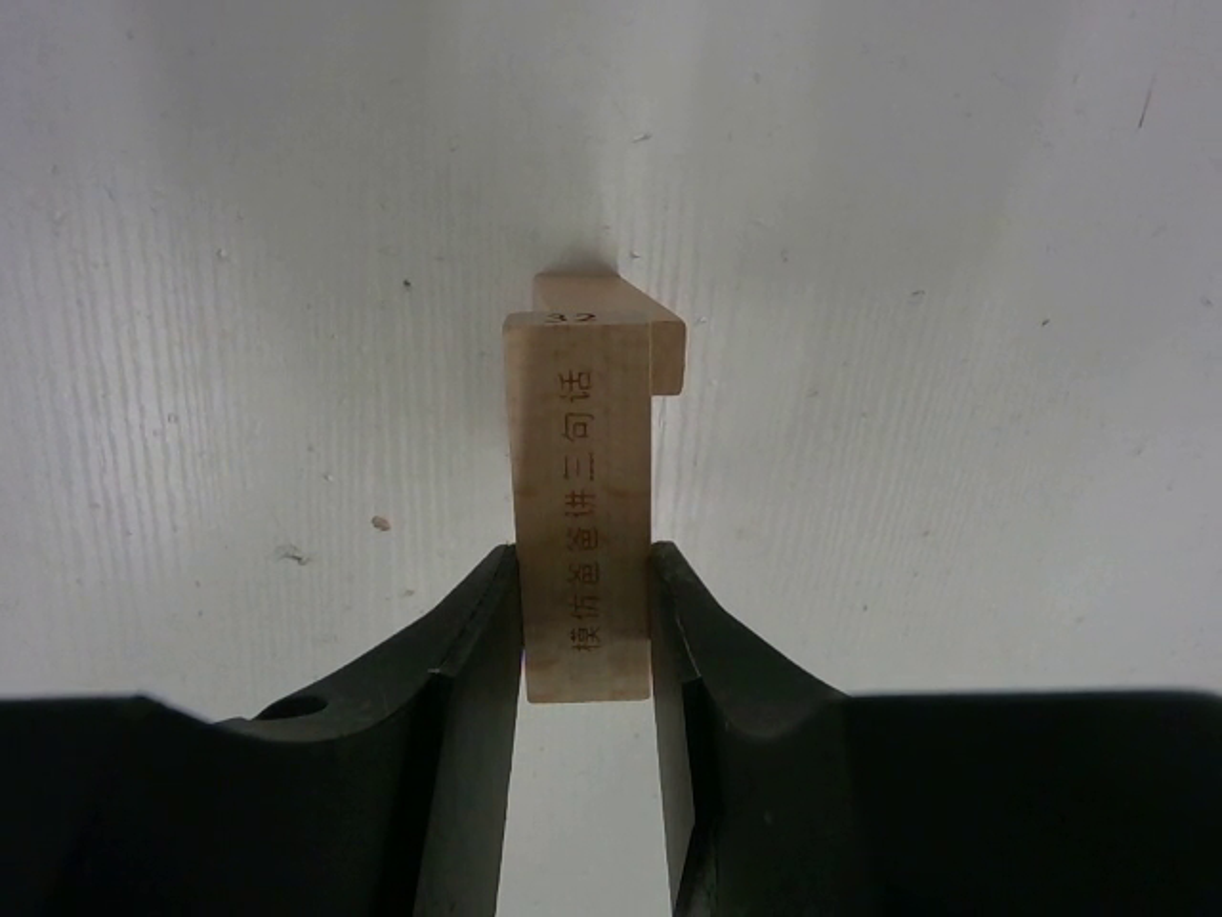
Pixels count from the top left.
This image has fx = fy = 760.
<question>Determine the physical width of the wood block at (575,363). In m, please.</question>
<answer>0.024 meters.</answer>
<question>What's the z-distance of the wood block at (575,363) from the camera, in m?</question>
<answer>0.130 meters.</answer>
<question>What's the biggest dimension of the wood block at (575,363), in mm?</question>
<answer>73 millimeters.</answer>
